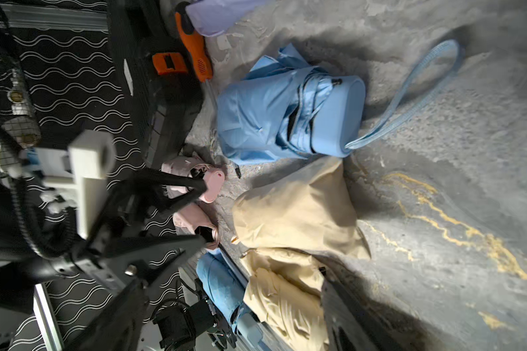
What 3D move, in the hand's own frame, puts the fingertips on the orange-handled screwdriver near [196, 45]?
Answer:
Left 5.9 cm, then up 9.2 cm, then forward 30.4 cm.
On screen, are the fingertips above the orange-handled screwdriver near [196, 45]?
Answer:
No.
